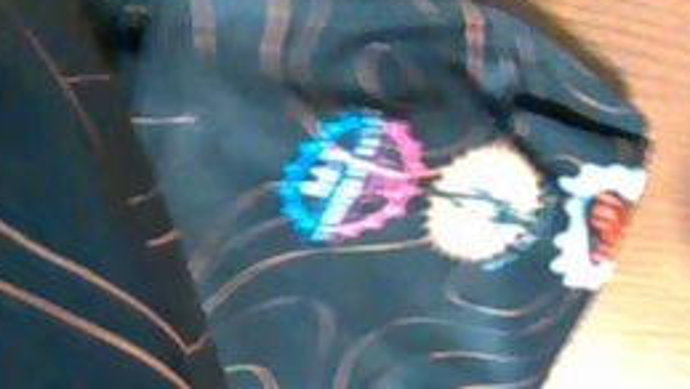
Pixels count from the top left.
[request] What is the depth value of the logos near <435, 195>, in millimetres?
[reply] The depth is 271 millimetres.
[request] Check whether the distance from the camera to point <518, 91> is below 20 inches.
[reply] yes
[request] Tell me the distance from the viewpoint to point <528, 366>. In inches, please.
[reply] Close to 12.7 inches.
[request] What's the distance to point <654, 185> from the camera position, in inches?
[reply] Estimated at 14.5 inches.
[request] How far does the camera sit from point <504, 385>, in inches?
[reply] Looks like 12.6 inches.
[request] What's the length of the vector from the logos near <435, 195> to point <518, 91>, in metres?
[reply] My estimate is 0.045 metres.
